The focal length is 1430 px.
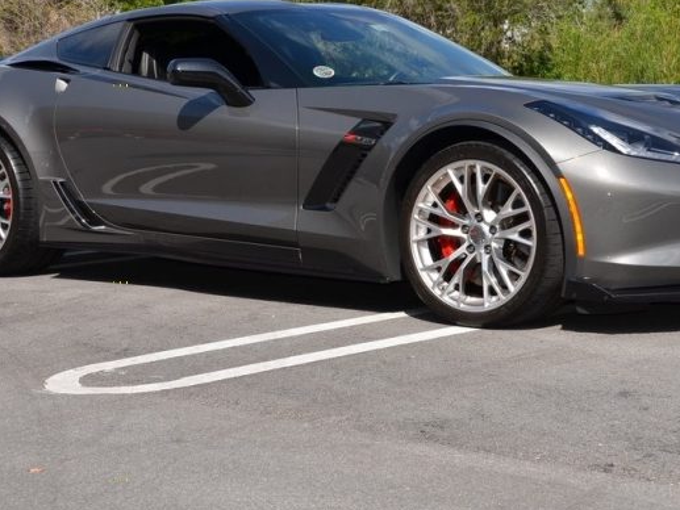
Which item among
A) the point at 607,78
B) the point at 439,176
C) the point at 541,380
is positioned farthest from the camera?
the point at 607,78

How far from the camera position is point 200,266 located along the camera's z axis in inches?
322

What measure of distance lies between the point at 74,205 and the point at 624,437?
12.8 feet

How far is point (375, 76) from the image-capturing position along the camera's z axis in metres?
6.59

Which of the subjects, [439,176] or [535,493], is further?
[439,176]

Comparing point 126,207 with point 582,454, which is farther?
point 126,207

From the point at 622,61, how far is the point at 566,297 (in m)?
22.5

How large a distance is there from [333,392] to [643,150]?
64.8 inches

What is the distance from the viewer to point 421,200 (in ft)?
19.9

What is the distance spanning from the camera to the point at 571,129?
567 centimetres

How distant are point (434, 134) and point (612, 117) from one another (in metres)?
0.76

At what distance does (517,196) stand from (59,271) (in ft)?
10.9

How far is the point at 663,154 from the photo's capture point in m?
5.59

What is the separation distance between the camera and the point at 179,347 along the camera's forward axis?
578 cm

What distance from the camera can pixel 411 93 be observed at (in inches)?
243

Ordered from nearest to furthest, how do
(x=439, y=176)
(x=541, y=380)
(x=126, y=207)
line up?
(x=541, y=380) < (x=439, y=176) < (x=126, y=207)

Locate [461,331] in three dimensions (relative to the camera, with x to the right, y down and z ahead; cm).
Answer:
(50, 32, 596)

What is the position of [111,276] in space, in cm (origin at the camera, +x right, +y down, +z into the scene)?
(-126, 12, 792)

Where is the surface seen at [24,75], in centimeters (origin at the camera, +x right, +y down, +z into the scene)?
(-168, -96, 766)

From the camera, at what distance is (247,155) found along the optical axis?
6.51m

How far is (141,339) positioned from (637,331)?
2.05 m

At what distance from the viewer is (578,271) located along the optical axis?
5.61 metres
